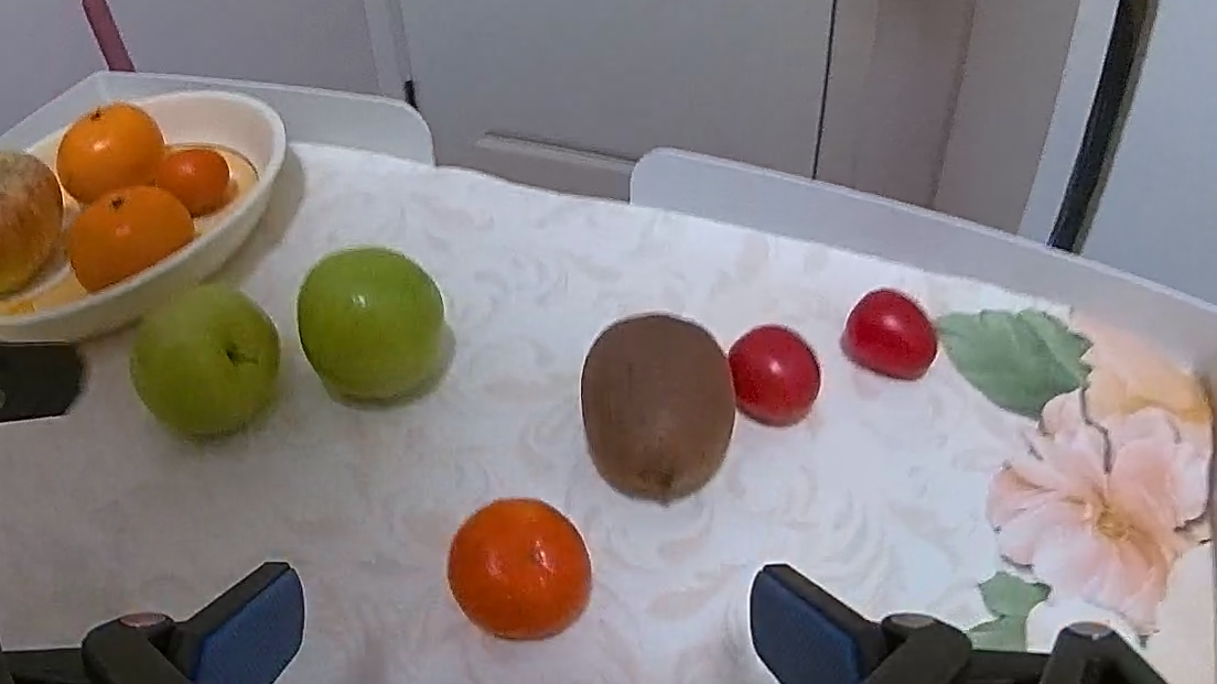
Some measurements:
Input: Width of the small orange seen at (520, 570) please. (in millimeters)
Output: I'd say 40 millimeters.
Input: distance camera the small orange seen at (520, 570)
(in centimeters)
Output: Its depth is about 21.4 centimeters.
